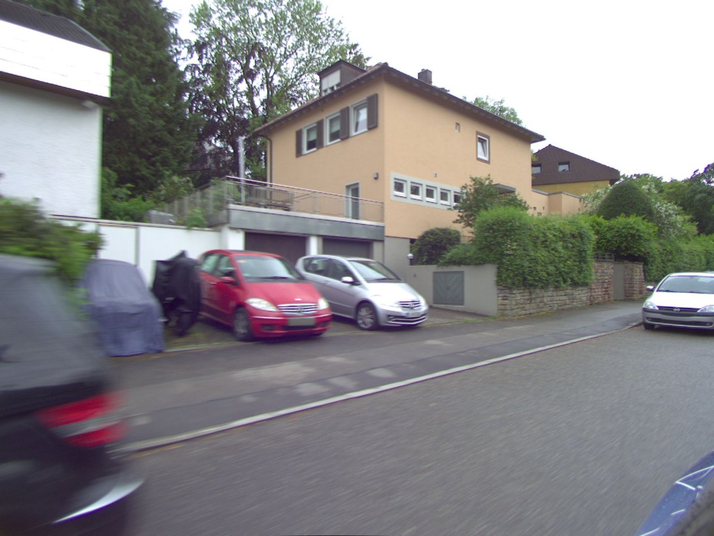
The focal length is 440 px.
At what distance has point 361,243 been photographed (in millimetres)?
16712

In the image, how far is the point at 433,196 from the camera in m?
19.6

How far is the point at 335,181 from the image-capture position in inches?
763

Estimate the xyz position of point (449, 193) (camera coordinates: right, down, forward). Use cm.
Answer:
(410, -322, 2003)

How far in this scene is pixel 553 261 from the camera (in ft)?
49.3

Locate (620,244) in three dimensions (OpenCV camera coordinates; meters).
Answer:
(12.44, -1.06, 21.64)

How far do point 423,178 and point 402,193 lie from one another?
1.44 meters

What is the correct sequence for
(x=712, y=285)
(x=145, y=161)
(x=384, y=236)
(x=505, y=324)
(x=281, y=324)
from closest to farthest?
(x=281, y=324) < (x=505, y=324) < (x=712, y=285) < (x=384, y=236) < (x=145, y=161)

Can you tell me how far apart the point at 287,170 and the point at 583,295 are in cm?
1419

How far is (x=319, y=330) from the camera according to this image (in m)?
8.16

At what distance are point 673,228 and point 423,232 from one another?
732 inches

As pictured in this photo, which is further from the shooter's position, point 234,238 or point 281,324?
point 234,238

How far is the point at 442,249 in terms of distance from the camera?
1536cm

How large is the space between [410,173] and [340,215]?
11.0 ft

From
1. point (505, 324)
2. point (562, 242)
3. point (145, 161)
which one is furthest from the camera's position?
point (145, 161)

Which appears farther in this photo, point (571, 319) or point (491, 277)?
point (491, 277)

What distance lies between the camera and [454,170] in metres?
20.2

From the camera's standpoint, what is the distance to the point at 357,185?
18.7 meters

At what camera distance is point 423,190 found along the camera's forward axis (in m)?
18.8

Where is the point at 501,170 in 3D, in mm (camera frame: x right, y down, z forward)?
(7388, -4797, 23037)

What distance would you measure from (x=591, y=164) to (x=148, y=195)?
3809cm

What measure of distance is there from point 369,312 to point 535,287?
727cm

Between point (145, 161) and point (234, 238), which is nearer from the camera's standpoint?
point (234, 238)
